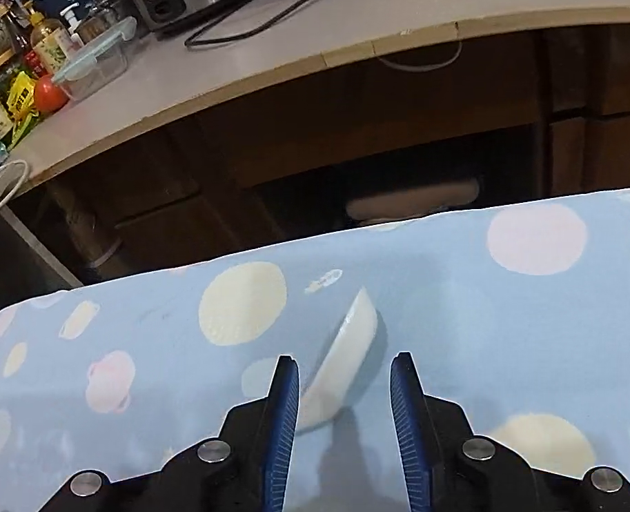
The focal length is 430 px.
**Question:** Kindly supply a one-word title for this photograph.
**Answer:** Kitchen

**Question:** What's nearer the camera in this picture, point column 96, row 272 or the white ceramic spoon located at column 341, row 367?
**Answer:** the white ceramic spoon located at column 341, row 367

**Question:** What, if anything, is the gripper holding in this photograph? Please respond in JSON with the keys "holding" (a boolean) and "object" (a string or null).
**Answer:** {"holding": false, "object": null}

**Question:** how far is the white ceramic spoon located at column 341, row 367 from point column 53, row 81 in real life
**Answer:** 67.8 centimeters

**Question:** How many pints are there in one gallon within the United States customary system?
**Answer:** Eight pints

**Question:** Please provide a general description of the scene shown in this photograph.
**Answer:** A two-fingered gripper is positioned above a table with a light blue cover patterned with pale spots, on which a white spoon rests. Behind the table is a light-coloured counter with dark wooden cabinetry beneath it. Bottles, a clear container and other items are gathered on the counter at the upper left.

